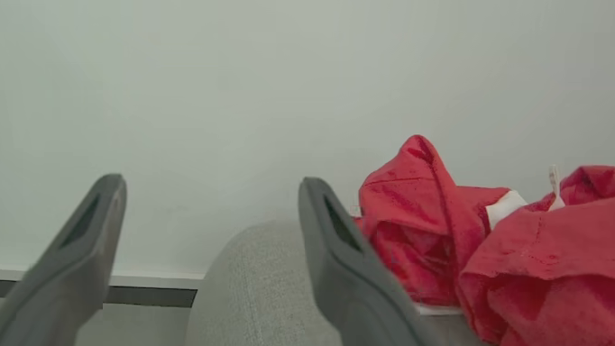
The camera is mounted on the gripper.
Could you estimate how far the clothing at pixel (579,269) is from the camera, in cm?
I'd say 25.5 cm.
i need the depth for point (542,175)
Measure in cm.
That's 84.3 cm.
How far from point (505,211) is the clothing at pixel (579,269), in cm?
It's about 8.8 cm.
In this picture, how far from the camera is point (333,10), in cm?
Estimated at 62.2 cm.
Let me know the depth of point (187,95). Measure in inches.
Estimated at 24.4 in.
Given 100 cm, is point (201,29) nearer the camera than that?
yes
